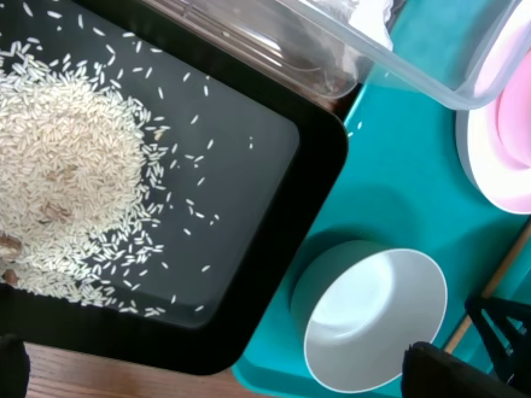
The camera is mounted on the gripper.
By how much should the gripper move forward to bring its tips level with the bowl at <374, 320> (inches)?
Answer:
8 in
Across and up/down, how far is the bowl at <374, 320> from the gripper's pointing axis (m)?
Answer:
Right 0.14 m; down 0.16 m
